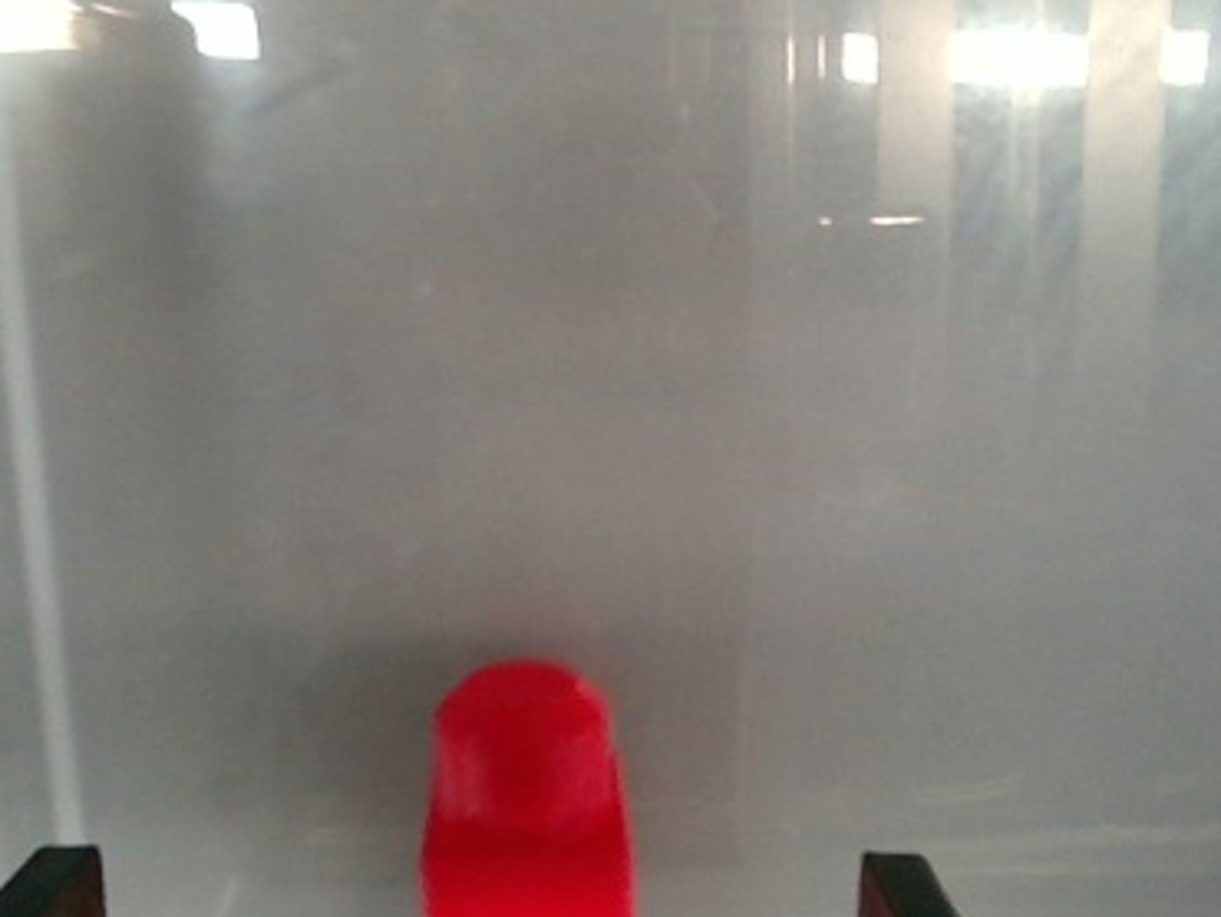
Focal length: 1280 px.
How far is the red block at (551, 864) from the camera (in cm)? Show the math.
Physical size ≈ 3.1 cm
Edges: (419, 869), (630, 862)
Size in the image = √((630 - 419)² + (869 - 862)²) = 211 px
Depth = focal length · physical size / size in the image = 1280 · 3.1 / 211 = 18.8 cm
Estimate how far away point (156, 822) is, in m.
0.22
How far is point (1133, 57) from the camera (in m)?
0.19
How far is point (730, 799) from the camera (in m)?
0.22
